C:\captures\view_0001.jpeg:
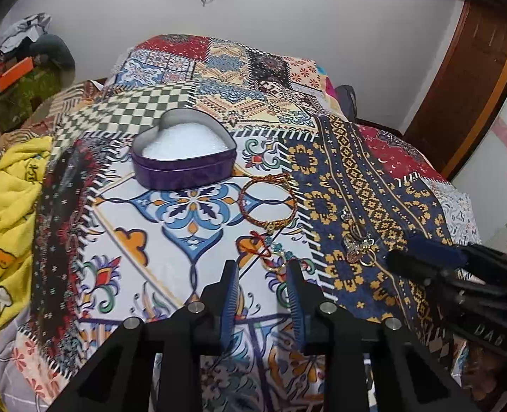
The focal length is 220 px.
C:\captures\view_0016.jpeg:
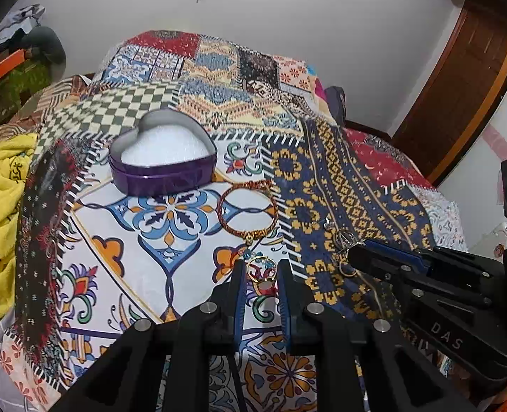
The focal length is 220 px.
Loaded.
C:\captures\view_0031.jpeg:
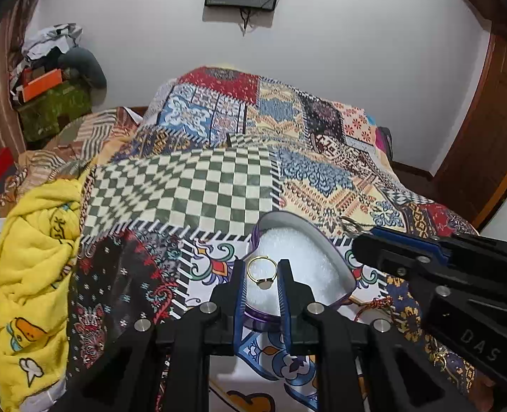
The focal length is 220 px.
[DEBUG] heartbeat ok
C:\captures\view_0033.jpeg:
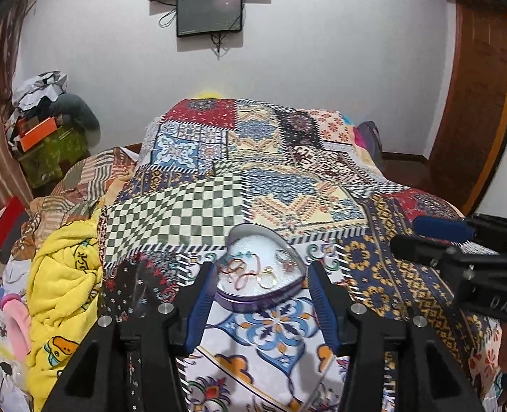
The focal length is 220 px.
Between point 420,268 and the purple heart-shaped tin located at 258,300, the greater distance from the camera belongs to point 420,268.
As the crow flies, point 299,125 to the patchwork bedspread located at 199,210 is 54 cm.
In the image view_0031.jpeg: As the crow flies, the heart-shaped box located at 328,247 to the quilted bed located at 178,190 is 15 cm.
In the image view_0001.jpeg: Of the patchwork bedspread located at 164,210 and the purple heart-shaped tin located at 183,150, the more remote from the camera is the purple heart-shaped tin.
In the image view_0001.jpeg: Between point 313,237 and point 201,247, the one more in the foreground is point 201,247.
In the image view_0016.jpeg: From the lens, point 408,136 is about 159 cm away.
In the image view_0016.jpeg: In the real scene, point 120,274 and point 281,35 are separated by 156 cm, point to point.
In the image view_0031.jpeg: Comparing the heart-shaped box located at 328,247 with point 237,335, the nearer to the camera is point 237,335.
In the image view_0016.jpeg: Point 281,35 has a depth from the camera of 111 cm.
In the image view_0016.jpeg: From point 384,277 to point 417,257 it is 3 cm.
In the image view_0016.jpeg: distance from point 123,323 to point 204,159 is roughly 14 cm
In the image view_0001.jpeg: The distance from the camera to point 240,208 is 19 cm.
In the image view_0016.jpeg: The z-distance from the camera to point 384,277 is 11 cm.
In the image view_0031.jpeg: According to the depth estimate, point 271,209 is 23 cm from the camera.
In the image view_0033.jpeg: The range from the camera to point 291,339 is 18 cm.
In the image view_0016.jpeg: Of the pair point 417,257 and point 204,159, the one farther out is point 204,159.
